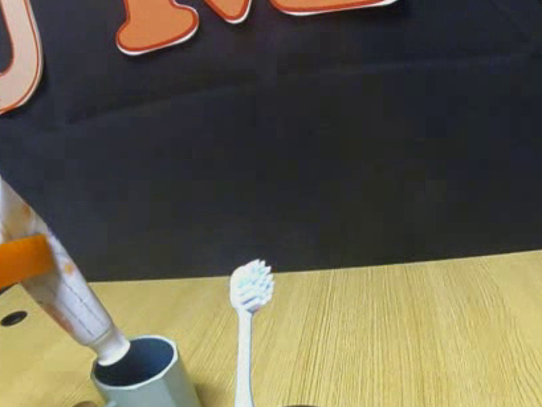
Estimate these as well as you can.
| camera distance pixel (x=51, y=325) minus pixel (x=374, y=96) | 10.2 cm |
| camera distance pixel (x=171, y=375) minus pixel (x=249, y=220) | -30.7 cm |
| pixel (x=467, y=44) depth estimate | 41.0 cm |
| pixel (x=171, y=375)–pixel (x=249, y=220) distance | 33.3 cm |
